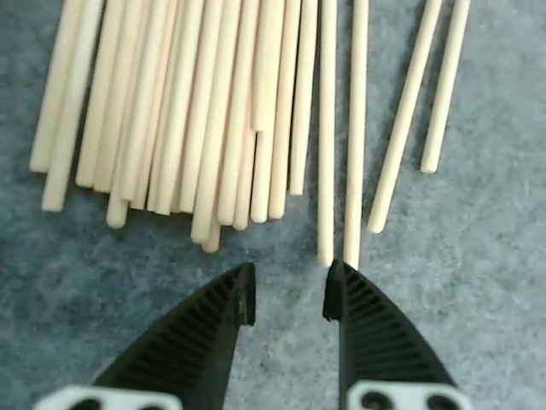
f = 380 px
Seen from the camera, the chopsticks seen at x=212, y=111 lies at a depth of 14.0 cm.
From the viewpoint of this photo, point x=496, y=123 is 17.6 cm away.
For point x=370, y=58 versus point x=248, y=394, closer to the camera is point x=248, y=394.
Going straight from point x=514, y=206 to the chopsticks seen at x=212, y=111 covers 13.6 cm.
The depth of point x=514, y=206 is 17.1 cm.
